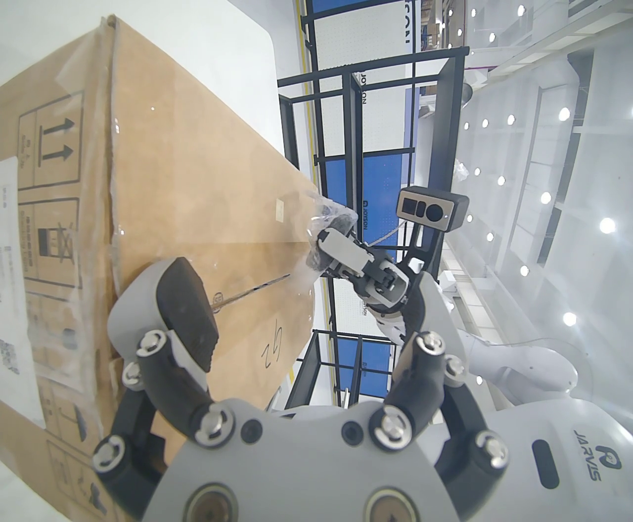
Need to know if point (351,125) is further from the camera than point (504,281). (yes/no)

no

Which lies at a shorter distance from the camera: point (51,250) or point (496,448)?

Point (496,448), I think.

Which is the far one, point (549,187) or point (131,373)?

Point (549,187) is further away.

how far is it point (351,125) to point (131,373)
A rough figure will do.

They're about 0.94 m apart.

For this image, determine the depth of point (91,349). A rough figure will do.

0.08 m, roughly.

How long would a straight line from point (51,250) to point (496,448) be? A rough figure will do.

Looks like 0.16 m.

I'd like to know the distance between point (549,187) and point (91,349). A rough figure will do.

About 5.73 m apart.

